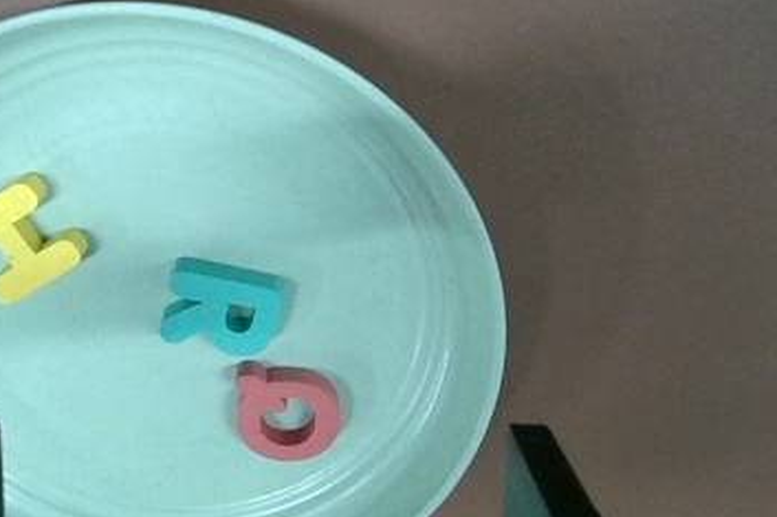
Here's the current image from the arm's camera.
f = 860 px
- how much do we translate the arm in the plane perpendicular to the gripper's axis to target the mint plate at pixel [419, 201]
In cm, please. No need to be exact. Say it as you would aloud.
- Four centimetres to the right; four centimetres up
- By how much should the gripper move forward to bring its tips level with the mint plate in cm? No need to be exact. Say it as you would aloud.
- Eight centimetres
